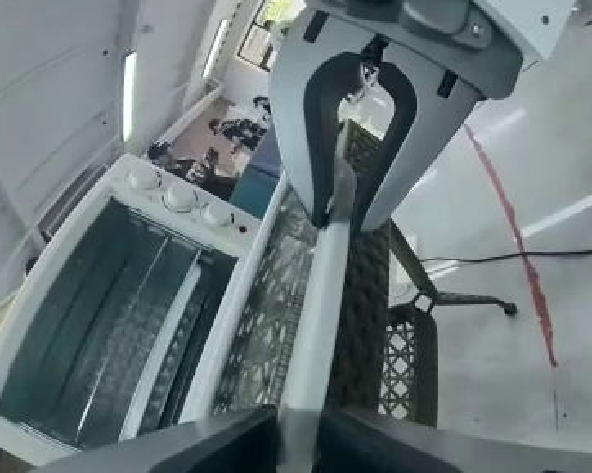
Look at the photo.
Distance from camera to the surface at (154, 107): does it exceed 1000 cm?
no

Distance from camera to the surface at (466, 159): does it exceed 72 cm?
yes

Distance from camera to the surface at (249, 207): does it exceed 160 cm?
yes

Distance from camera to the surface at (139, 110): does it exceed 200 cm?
yes

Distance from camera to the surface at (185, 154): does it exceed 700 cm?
no

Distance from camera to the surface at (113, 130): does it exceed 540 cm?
no

